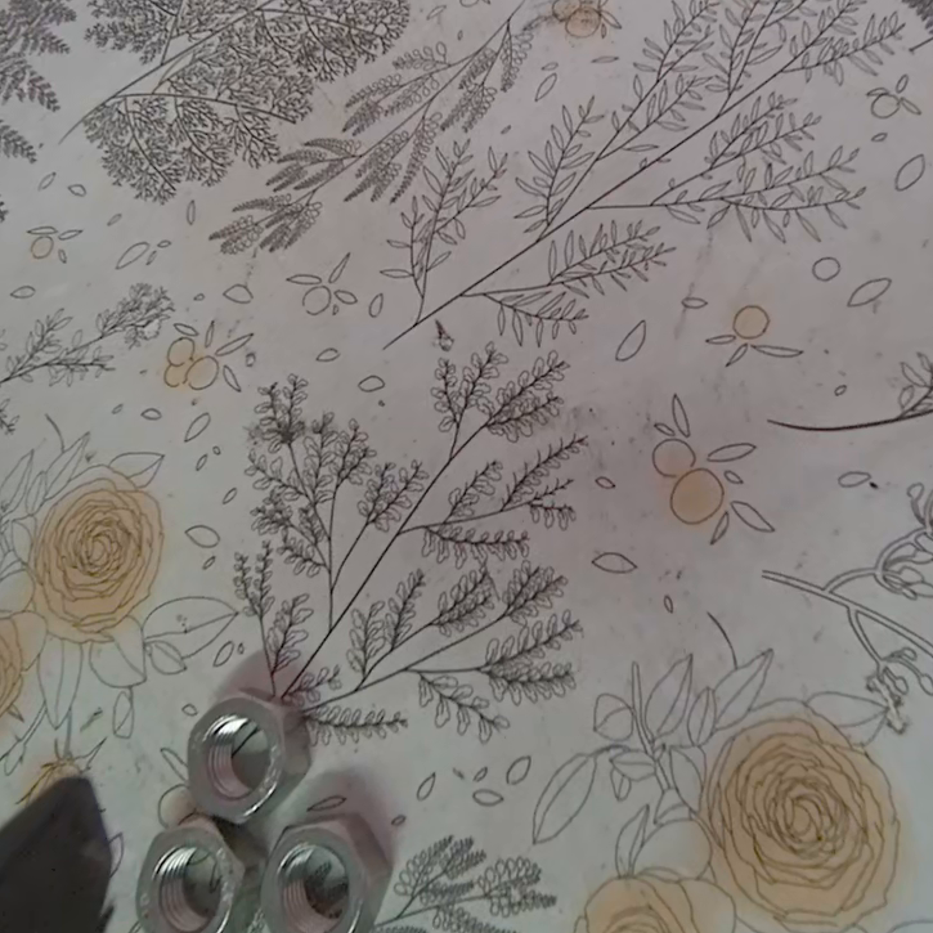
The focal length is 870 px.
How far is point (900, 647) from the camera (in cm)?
18.8
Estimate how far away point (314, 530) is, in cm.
22.2
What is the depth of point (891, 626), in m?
0.189
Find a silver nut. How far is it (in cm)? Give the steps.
Pixel: (324, 883)
Opposite edges: (263, 886), (386, 886)
Apparent size = 386 - 263 = 123 px
Actual size ≈ 2.7 cm
Distance = focal length · actual size / apparent size = 870 · 2.7 / 123 = 19.1 cm
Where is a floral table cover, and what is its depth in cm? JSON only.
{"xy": [624, 185], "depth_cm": 23.5}
